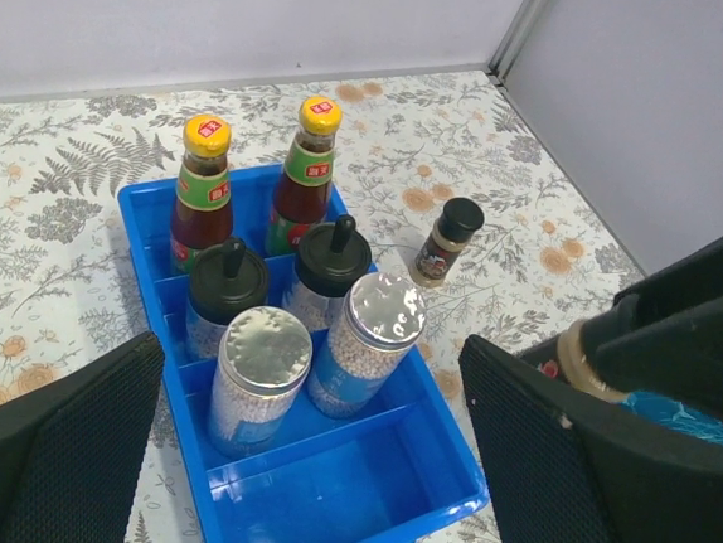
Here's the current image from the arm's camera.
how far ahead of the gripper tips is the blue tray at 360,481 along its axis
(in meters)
0.078
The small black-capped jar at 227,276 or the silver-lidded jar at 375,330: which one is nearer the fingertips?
silver-lidded jar
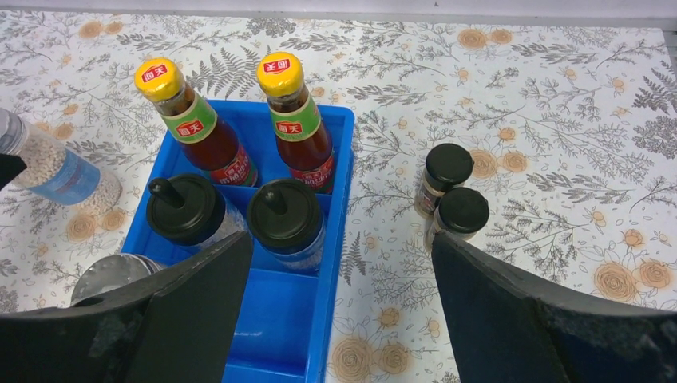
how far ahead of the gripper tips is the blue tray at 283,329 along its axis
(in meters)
0.040
